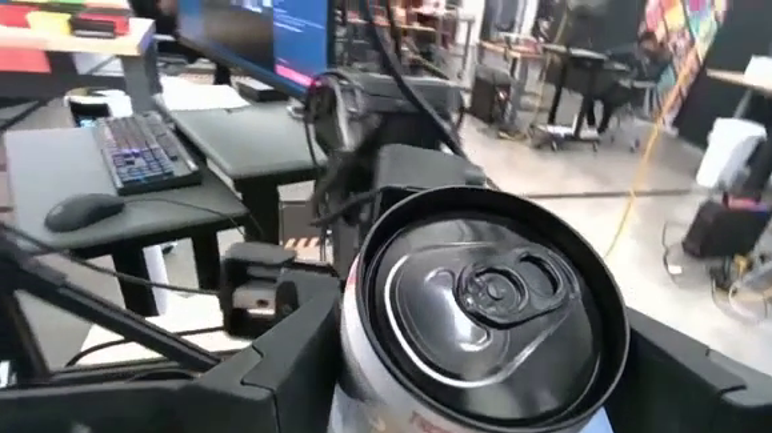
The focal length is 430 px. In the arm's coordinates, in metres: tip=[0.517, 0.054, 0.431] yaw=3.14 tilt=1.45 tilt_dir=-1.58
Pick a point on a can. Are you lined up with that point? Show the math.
Can: at (486, 331)
Where the gripper would land, going straight down: (469, 314)
Error right in the image ≈ -0.001 m
Error up in the image ≈ -0.024 m
Image right, in the arm's axes = (cos(yaw), sin(yaw)) = (cos(3.14), sin(3.14)) = (-1.000, 0.002)
Image up, in the arm's axes = (-sin(yaw), cos(yaw)) = (-0.002, -1.000)
Move = error right × image right + error up × image up = -0.001 × (-1.000, 0.002) + (-0.024) × (-0.002, -1.000) = (0.001, 0.024) m
New position = tip + move = (0.517, 0.054) + (0.001, 0.024) = (0.518, 0.078) m
Length of the move = √(0.001² + 0.024²) = 0.024 m
Lined up (within 0.02 m)? 0.024 ≥ 0.02, so no
